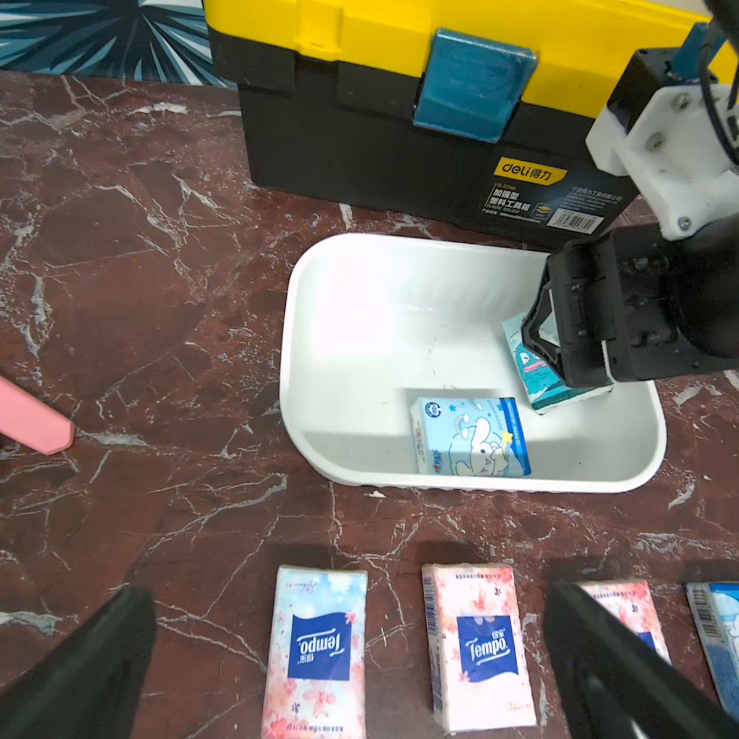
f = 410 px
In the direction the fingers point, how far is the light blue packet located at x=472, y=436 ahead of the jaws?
6.6 inches

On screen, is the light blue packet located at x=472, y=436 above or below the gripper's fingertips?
above

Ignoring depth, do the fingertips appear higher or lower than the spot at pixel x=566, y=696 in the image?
higher

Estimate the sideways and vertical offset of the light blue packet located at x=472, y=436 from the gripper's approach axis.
3.3 inches to the right, then 3.0 inches down

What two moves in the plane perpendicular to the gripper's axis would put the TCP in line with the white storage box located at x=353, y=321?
0.2 inches to the right, then 1.3 inches down

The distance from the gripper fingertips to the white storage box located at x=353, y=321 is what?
10.2 inches

